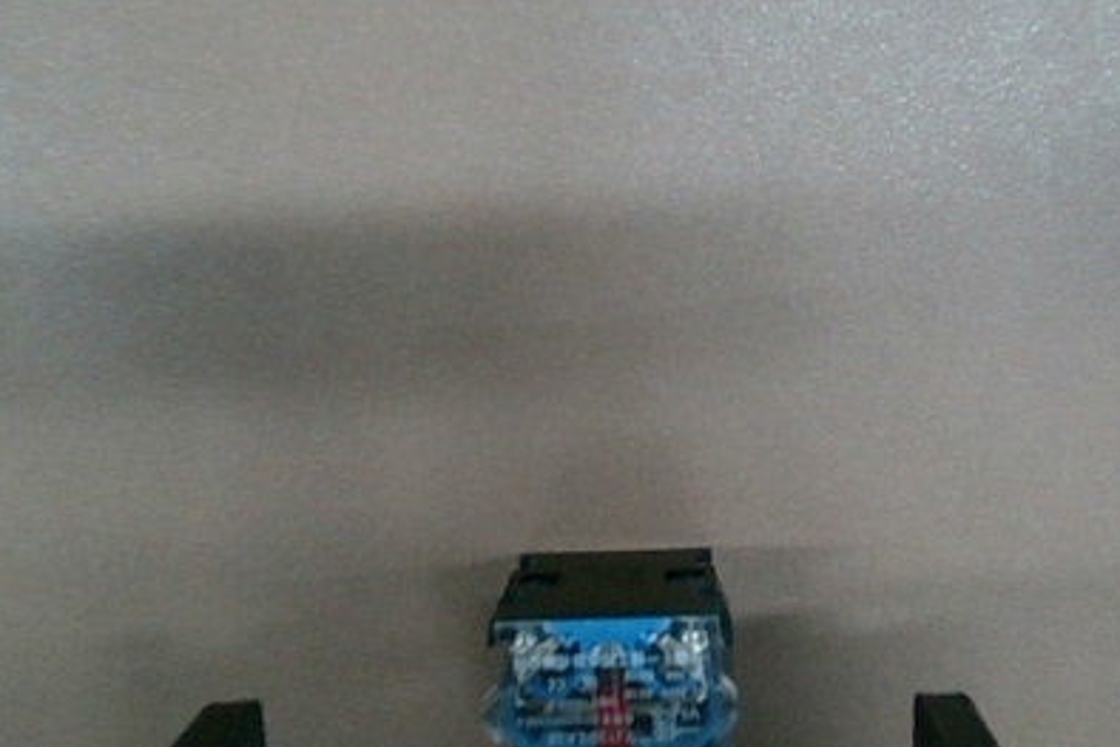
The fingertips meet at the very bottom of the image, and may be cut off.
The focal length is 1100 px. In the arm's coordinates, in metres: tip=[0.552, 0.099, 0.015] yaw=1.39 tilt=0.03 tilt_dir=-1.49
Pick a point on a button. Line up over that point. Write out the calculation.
Button: at (606, 722)
Spot straight below the gripper: (591, 716)
Error right in the image ≈ 0.003 m
Error up in the image ≈ 0.005 m
Image right, in the arm's axes = (cos(yaw), sin(yaw)) = (cos(1.39), sin(1.39)) = (0.180, 0.984)
Image up, in the arm's axes = (-sin(yaw), cos(yaw)) = (-0.984, 0.180)
Move = error right * image right + error up * image up = 0.003 * (0.180, 0.984) + 0.005 * (-0.984, 0.180) = (-0.004, 0.004) m
Target = tip + move = (0.552, 0.099) + (-0.004, 0.004) = (0.548, 0.103) m
Length of the move = sqrt((-0.004)^2 + 0.004^2) = 0.006 m
Lined up already (within 0.02 m)? 0.006 < 0.02, so yes
